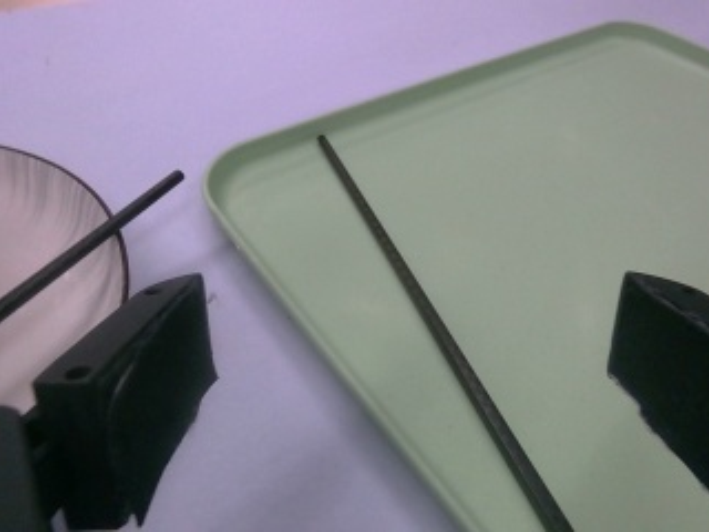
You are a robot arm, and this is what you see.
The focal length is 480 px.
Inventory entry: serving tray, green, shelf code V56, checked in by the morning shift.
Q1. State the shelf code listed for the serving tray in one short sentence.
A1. The shelf code is V56.

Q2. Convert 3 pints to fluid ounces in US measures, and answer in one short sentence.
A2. Three US pints equal 48 US fluid ounces.

Q3. Distance of the saucer at (36,233) relative to pixel (249,269) in centimeters? Use a full sentence.
A3. A straight line from pixel (249,269) to the saucer at (36,233) would be 7.9 centimetres long.

Q4. At what distance from the camera does the saucer at (36,233) appear in centimeters? Use a full sentence.
A4. The camera is separated from the saucer at (36,233) by 18.0 centimetres.

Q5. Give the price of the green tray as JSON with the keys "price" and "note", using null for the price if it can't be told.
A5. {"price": null, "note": "The price can't be told from the photo."}

Q6. Find the real distance, not the image one, between pixel (40,300) and the tray at (599,167). (in centimeters) Use a full sentence.
A6. Taking depth into account, pixel (40,300) and the tray at (599,167) are 26.5 centimetres apart.

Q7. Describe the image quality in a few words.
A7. Slightly soft and grainy.

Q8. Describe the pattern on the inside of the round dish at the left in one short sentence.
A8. It has fine grey streaks on a pale background.

Q9. So which is further, pixel (705,462) or the tray at (599,167)? Use a full sentence.
A9. Comparing pixel (705,462) with the tray at (599,167), the object at greater depth is the tray at (599,167).

